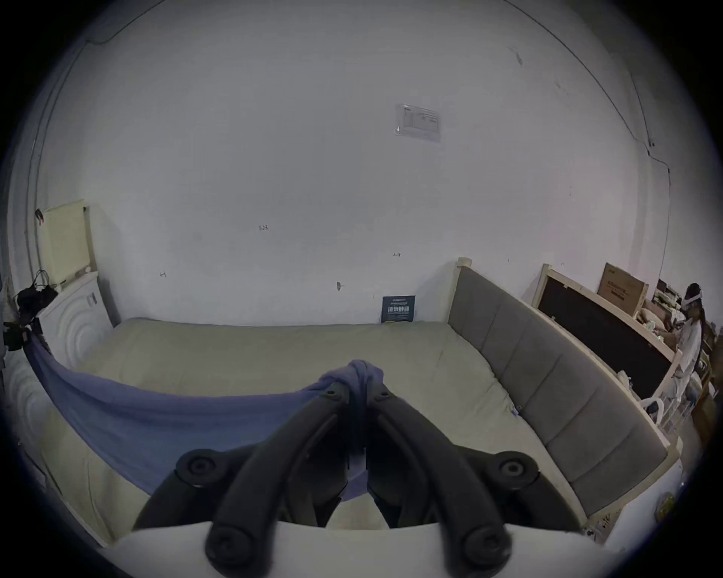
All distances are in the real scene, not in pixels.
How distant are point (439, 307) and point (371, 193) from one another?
0.693 meters

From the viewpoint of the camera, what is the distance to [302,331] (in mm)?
947

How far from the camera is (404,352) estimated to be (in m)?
0.830

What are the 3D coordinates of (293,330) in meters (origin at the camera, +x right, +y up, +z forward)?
(-0.314, -0.189, 0.944)

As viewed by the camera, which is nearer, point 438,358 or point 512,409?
point 512,409

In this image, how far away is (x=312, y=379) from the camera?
2.232 ft

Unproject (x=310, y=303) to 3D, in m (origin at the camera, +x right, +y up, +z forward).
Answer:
(-0.245, -0.068, 1.005)

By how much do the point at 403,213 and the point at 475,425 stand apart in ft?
2.815

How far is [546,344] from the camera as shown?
0.455 meters

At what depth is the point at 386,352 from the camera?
83.7 cm

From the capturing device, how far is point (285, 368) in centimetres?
71.7

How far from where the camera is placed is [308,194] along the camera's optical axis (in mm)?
815

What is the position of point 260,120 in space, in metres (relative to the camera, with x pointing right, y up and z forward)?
(-0.421, 0.706, 0.645)

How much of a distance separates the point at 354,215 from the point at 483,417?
0.890m

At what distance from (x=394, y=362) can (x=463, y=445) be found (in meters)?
0.400

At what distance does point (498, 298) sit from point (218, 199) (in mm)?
1215

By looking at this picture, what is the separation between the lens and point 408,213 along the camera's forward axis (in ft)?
2.972

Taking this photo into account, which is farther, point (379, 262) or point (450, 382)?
point (379, 262)

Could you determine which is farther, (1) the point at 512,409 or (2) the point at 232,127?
(2) the point at 232,127

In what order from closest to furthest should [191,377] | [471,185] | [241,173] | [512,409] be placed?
[512,409]
[191,377]
[241,173]
[471,185]

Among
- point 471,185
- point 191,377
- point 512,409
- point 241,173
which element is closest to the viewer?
point 512,409

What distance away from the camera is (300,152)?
0.737m

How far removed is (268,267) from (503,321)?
98.7cm
